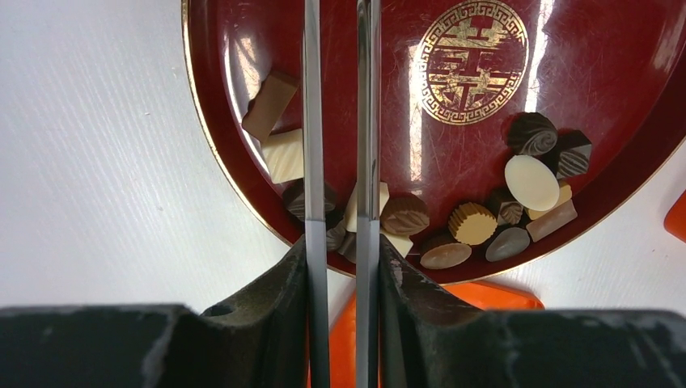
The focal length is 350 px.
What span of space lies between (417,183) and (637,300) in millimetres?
298

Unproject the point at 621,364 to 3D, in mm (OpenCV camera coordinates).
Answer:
(24, 15, 31)

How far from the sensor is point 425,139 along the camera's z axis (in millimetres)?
221

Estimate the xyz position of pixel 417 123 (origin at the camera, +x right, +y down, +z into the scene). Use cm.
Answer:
(4.2, -4.4, 21.4)

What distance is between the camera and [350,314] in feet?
0.957

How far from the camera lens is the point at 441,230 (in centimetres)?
25.7

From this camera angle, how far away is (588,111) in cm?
22.9

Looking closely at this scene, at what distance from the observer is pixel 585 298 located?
33.9cm

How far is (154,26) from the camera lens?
171 mm

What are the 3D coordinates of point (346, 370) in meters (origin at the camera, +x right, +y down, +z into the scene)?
(-0.002, 0.167, 0.331)

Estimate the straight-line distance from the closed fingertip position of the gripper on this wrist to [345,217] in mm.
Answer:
78

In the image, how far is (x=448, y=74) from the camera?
0.202m

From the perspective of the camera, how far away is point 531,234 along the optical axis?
25.6 centimetres

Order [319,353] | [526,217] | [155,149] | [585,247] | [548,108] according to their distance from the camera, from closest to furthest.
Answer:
[319,353], [155,149], [548,108], [526,217], [585,247]

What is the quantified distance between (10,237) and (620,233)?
1.485 ft

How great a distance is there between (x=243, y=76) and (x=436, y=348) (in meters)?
0.174

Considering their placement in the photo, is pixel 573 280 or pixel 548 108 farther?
pixel 573 280

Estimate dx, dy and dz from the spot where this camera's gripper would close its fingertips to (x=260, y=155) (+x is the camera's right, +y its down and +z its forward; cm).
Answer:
(-4.9, -4.1, 5.4)

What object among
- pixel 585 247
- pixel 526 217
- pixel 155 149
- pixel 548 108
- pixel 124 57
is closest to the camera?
pixel 124 57

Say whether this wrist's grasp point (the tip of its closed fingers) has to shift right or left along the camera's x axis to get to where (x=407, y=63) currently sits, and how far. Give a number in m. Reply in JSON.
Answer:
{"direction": "right", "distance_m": 0.035}

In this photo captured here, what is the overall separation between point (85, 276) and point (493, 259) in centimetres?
29.1

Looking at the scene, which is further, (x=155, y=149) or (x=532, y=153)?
(x=532, y=153)

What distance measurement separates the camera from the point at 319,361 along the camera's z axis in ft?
0.359

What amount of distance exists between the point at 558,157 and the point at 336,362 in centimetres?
25.2

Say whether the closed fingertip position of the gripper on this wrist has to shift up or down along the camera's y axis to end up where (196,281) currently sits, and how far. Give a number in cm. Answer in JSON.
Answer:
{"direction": "down", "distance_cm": 4.5}

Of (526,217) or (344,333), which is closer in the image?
(526,217)

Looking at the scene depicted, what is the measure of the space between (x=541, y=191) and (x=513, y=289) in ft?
0.399
